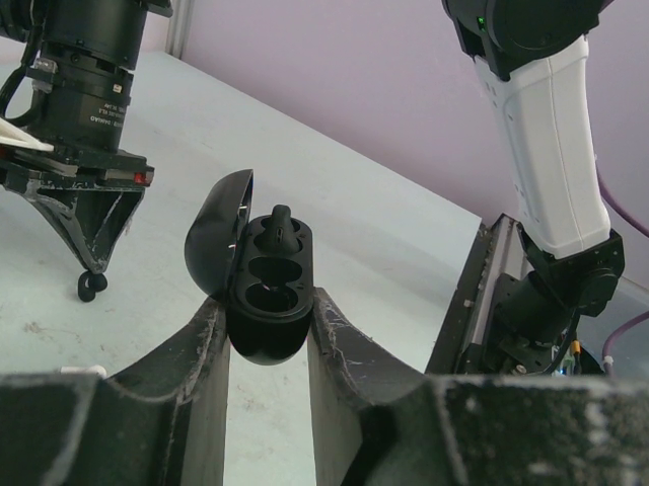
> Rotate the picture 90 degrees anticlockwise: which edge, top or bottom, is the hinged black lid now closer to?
bottom
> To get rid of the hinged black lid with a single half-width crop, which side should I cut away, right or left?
left
